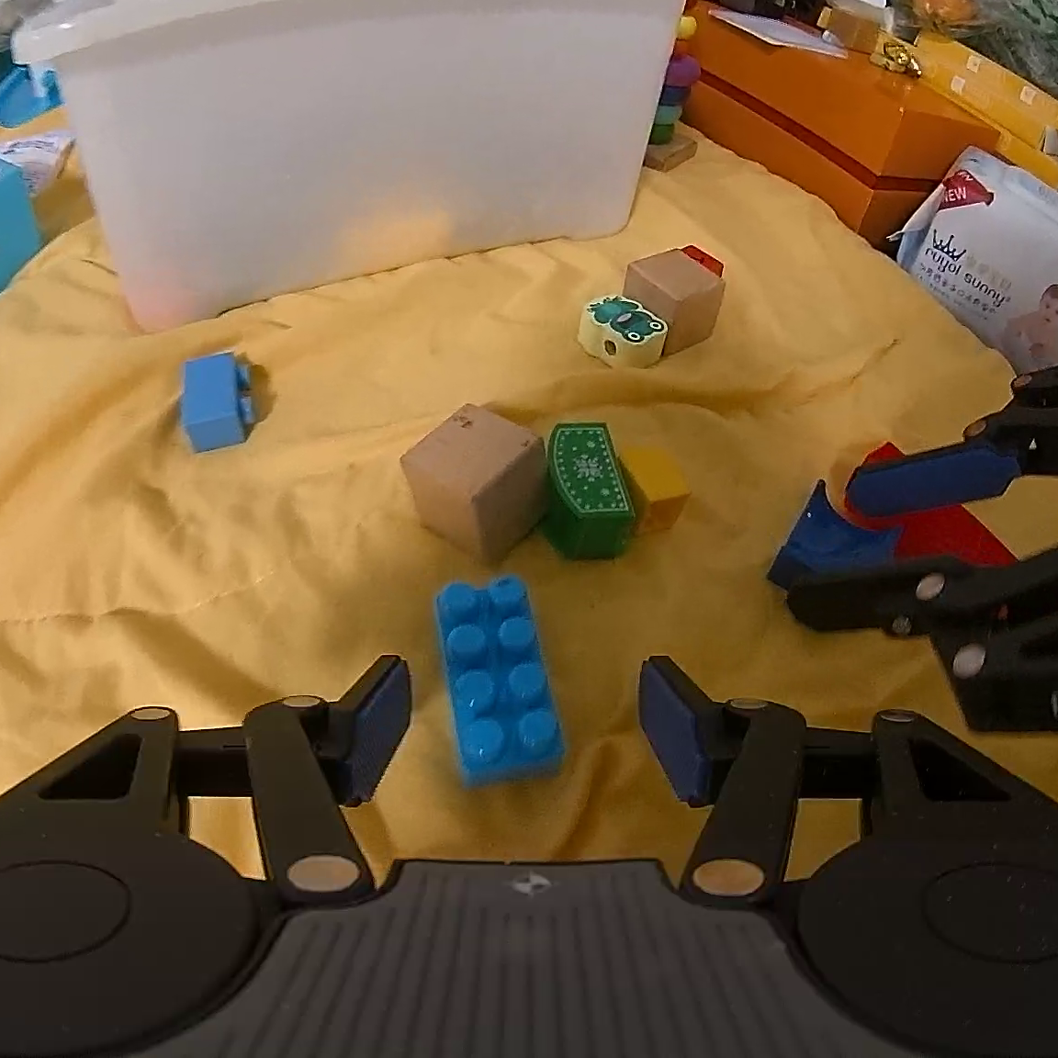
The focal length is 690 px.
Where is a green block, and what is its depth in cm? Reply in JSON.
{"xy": [589, 503], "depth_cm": 19.1}
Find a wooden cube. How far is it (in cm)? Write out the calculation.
Location: (471, 480)
Edges: (430, 530), (532, 428)
Span in pixels = √((532 - 430)² + (530 - 428)²) = 144 px
True span ≈ 4.1 cm
Distance = focal length · true span / span in pixels = 690 · 4.1 / 144 = 19.6 cm
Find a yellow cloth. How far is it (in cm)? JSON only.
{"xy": [18, 563], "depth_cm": 17.5}
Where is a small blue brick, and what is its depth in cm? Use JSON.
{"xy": [213, 400], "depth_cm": 21.1}
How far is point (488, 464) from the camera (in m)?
0.183
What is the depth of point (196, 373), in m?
0.218
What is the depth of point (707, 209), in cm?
34.0
